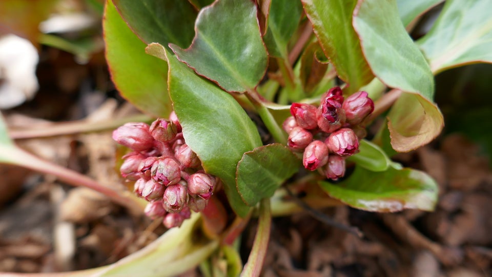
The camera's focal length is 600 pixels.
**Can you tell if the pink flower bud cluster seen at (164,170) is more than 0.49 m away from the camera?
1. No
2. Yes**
1. No

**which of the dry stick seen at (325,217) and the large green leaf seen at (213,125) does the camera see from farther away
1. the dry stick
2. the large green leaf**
1. the dry stick

